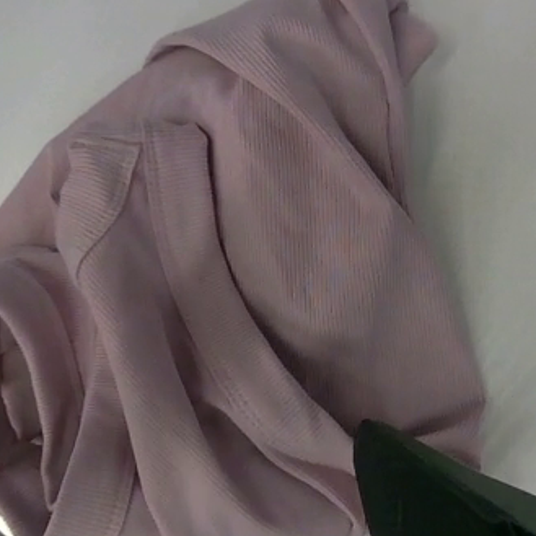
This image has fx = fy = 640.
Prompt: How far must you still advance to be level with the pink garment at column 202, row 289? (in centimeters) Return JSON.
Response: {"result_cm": 9}

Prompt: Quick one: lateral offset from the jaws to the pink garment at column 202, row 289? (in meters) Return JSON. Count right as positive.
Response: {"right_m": 0.01}

